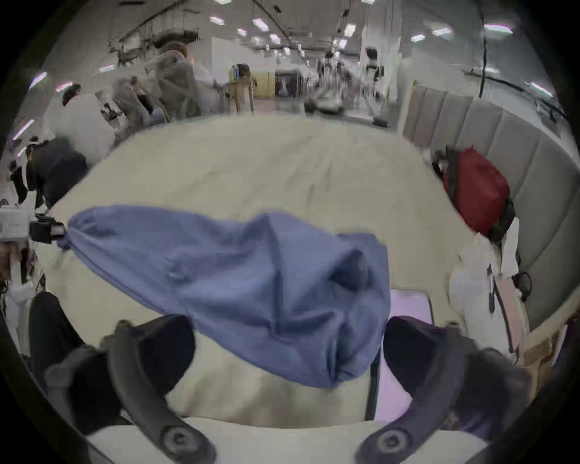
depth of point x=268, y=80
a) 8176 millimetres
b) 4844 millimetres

b) 4844 millimetres

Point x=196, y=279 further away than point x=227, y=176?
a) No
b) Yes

a) No

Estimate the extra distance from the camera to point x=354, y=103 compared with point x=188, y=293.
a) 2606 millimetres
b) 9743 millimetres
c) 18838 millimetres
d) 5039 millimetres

a) 2606 millimetres

